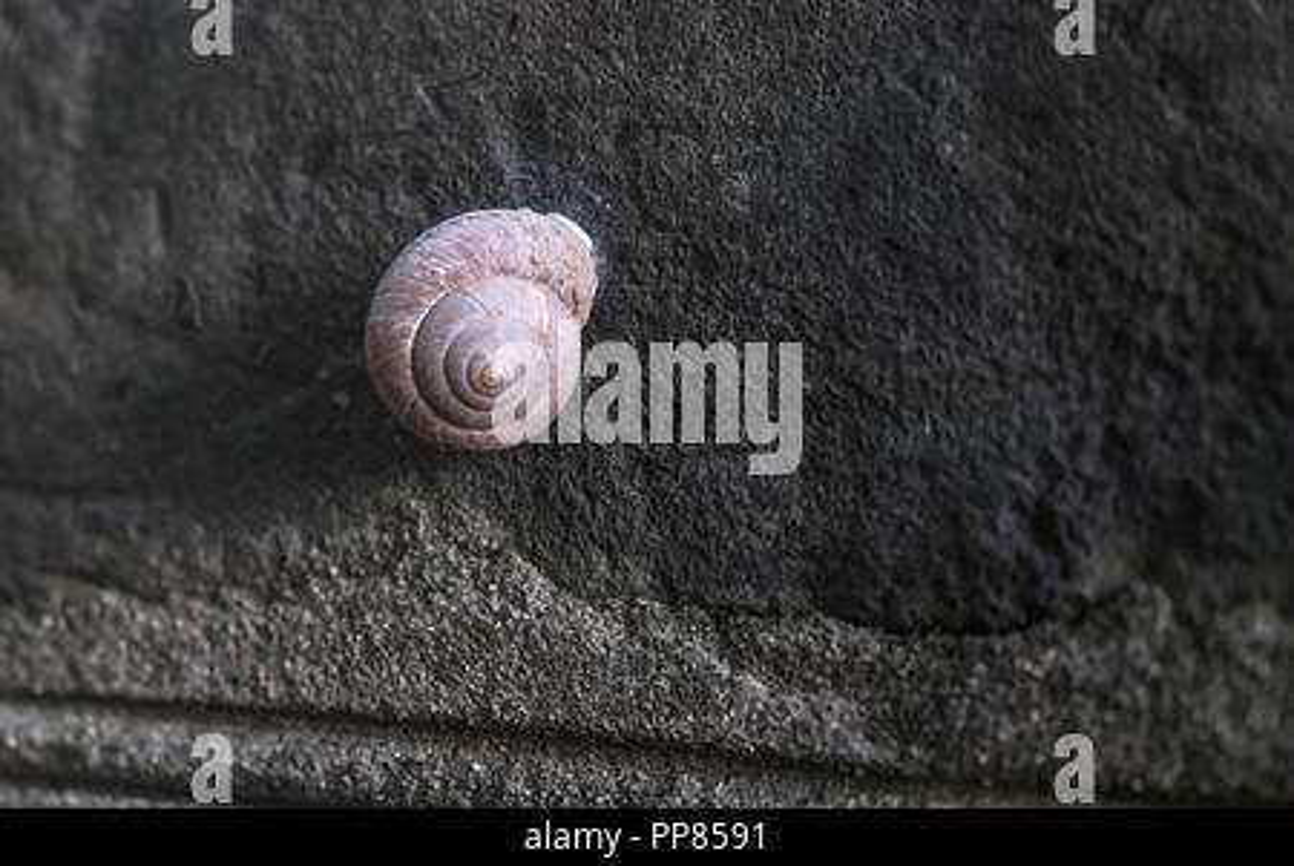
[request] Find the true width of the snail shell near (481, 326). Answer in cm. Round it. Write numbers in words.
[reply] two centimetres
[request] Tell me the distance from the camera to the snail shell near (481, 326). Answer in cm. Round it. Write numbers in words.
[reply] eleven centimetres
